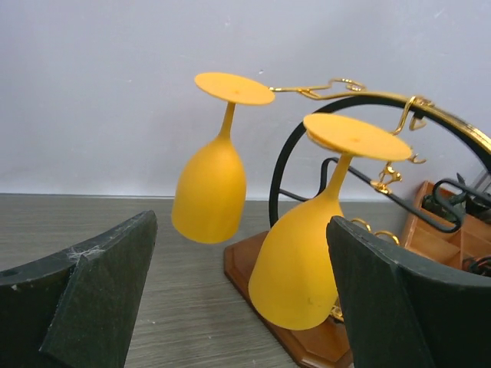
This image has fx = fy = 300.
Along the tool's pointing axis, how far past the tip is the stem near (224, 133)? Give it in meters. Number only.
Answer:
0.149
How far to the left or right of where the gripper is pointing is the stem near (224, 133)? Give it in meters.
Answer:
0.020 left
